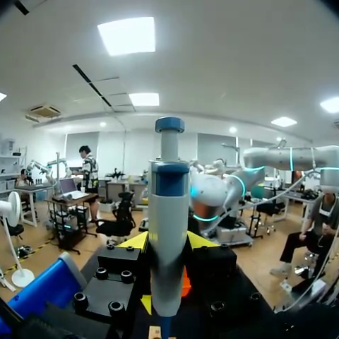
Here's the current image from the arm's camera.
Relative to the camera, pixel 248,215 sits at a depth of 3.3 m.
Measured from the camera, pixel 122,237 is 2.1 m away.
From the look of it, pixel 58,129 is 4.2 m from the camera.
The camera sees pixel 260,116 at a depth of 3.3 m.
